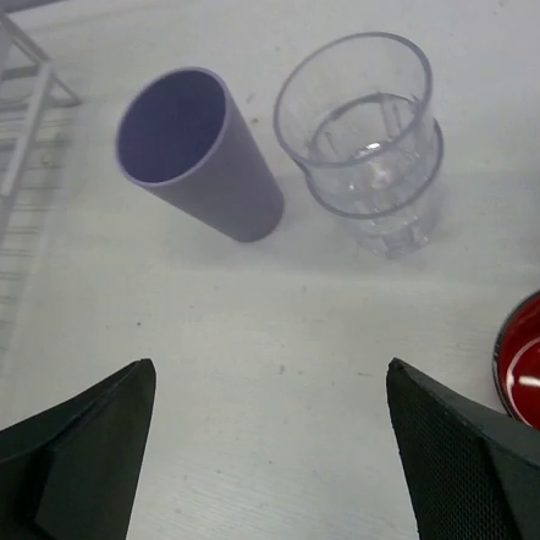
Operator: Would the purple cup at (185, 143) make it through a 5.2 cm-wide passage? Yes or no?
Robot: no
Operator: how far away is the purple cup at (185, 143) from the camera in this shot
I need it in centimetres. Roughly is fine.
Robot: Looks like 36 cm.
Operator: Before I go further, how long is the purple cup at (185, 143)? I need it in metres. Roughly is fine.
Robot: My estimate is 0.13 m.
